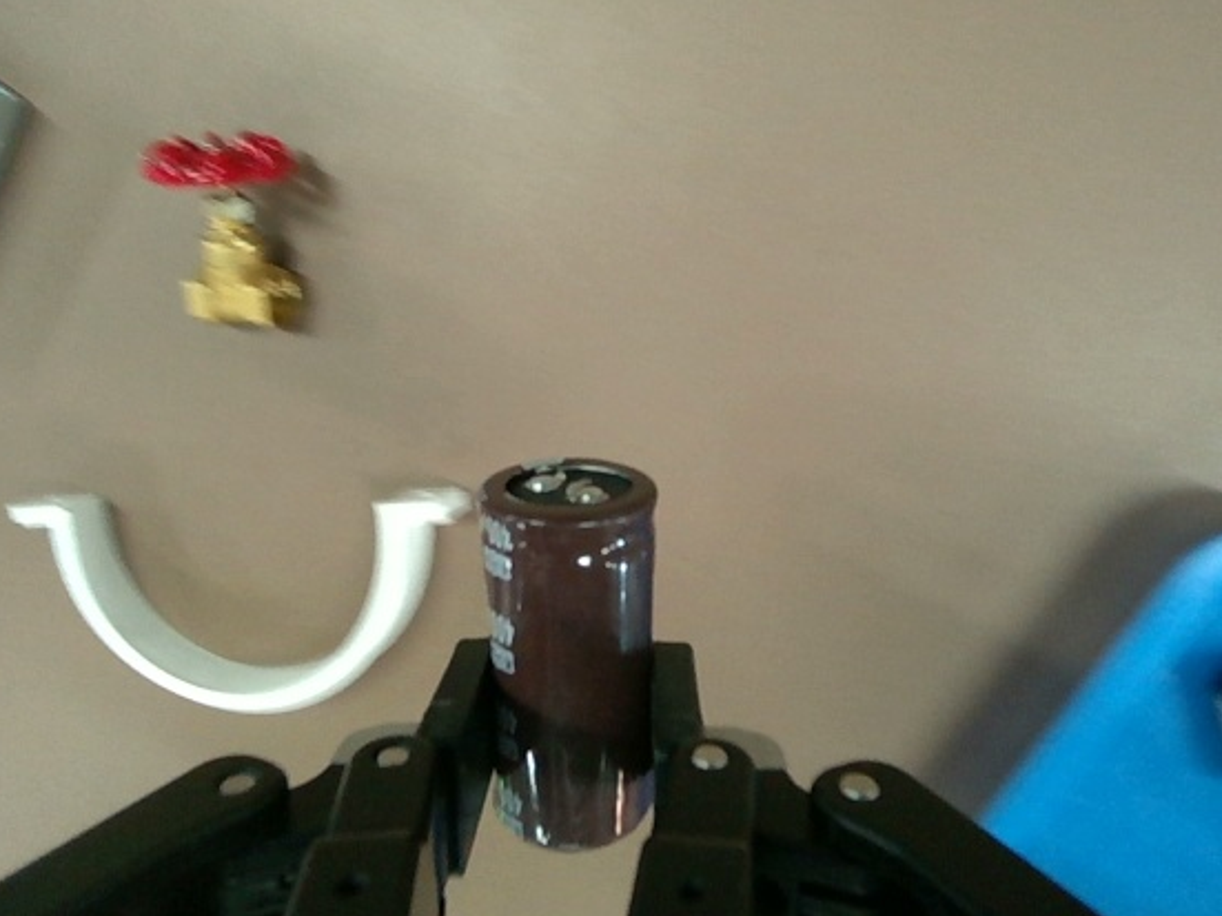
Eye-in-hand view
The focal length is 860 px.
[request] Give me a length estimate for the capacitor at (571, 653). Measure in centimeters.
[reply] 6.7
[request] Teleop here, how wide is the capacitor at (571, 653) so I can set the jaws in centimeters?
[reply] 2.7
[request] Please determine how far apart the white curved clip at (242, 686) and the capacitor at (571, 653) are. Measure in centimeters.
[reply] 29.4
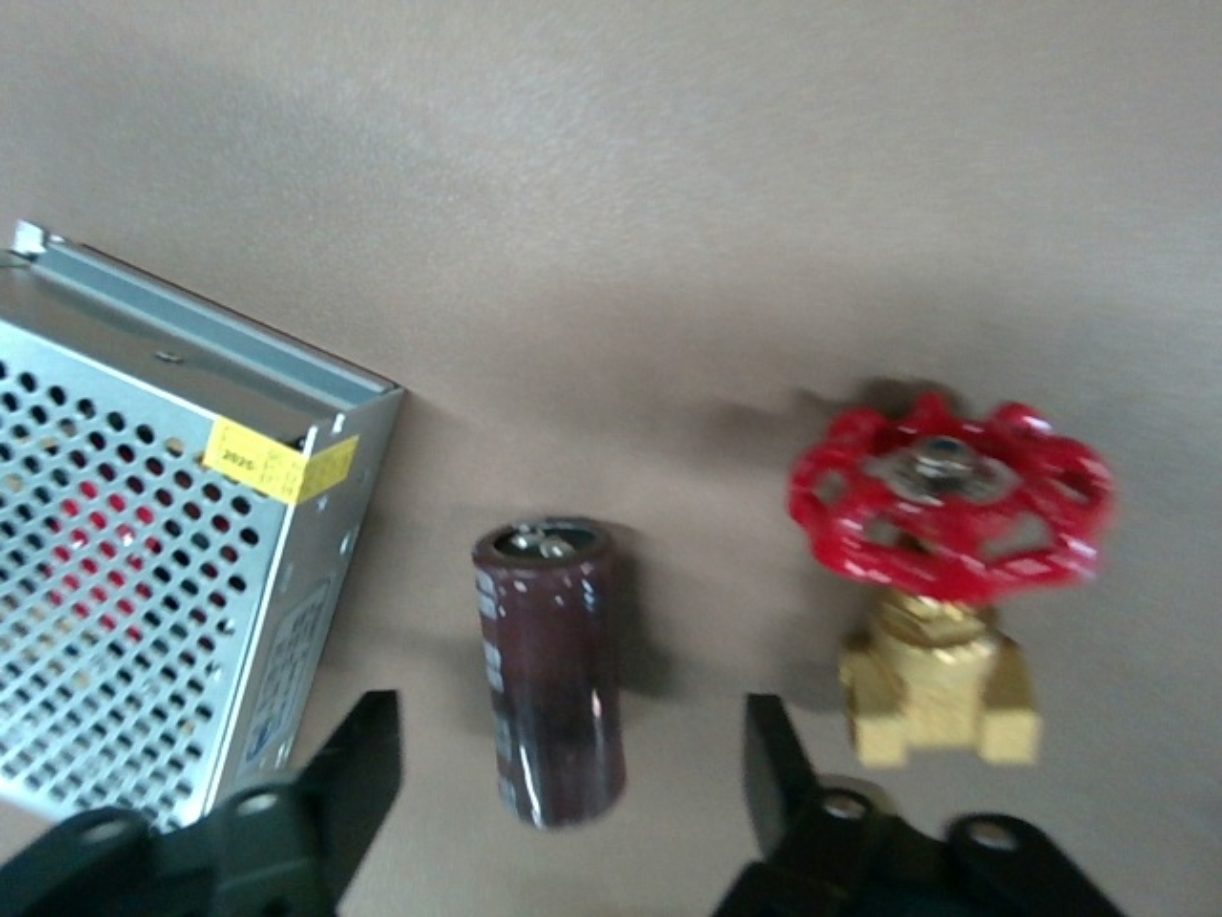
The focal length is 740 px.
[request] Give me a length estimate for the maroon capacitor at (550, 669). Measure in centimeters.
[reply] 6.7
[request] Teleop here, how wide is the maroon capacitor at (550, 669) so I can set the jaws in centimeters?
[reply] 2.9
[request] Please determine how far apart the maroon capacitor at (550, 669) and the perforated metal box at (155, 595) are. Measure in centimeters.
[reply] 7.9
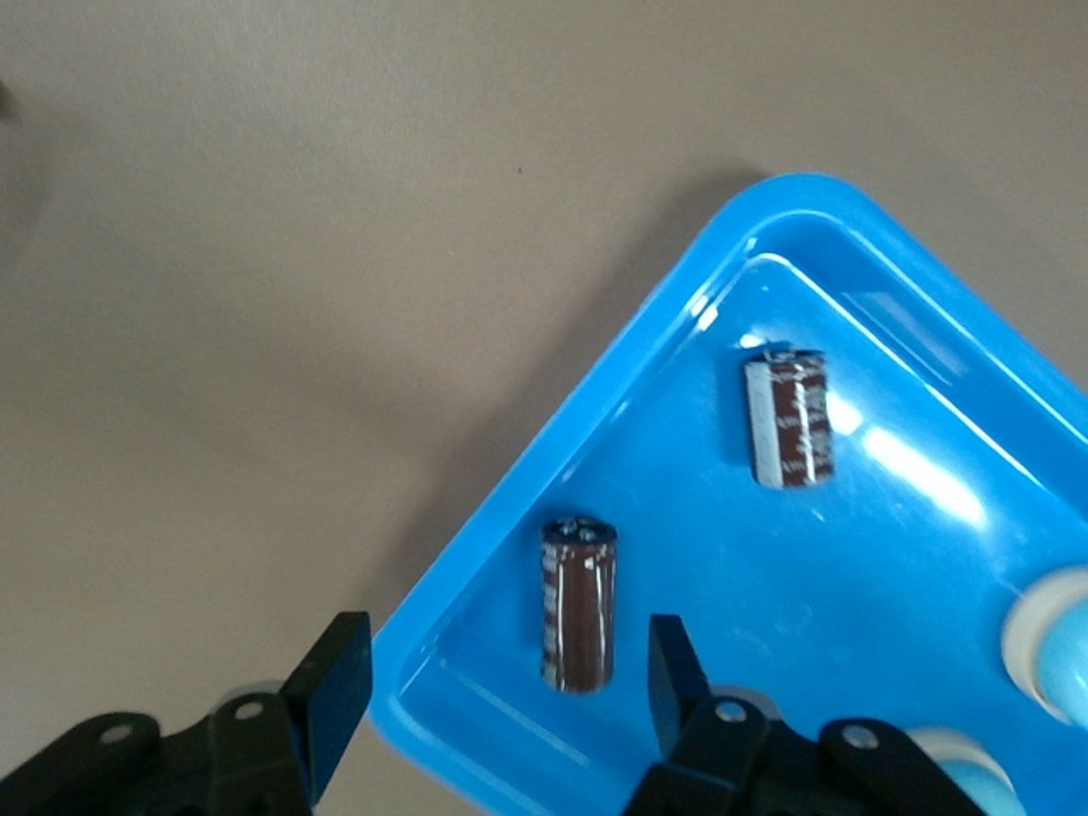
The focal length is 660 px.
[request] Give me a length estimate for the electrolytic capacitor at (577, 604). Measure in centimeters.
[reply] 6.7
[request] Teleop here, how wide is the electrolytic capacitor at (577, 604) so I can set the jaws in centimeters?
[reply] 2.7
